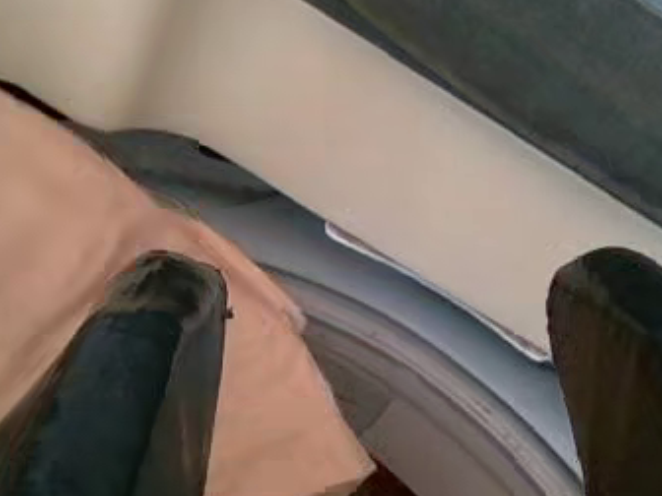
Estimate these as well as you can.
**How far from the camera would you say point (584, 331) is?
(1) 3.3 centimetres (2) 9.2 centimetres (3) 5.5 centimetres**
(2) 9.2 centimetres

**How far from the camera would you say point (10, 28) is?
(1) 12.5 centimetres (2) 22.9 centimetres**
(2) 22.9 centimetres

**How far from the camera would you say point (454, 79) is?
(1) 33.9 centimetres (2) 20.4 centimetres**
(2) 20.4 centimetres

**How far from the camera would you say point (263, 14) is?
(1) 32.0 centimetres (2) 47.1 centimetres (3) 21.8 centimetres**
(3) 21.8 centimetres

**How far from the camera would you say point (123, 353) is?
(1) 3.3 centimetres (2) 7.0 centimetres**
(2) 7.0 centimetres

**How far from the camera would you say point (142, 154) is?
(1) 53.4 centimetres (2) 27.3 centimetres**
(2) 27.3 centimetres

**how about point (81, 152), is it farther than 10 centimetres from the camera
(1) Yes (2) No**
(1) Yes

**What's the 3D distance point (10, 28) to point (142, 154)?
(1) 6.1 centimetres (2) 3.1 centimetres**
(1) 6.1 centimetres

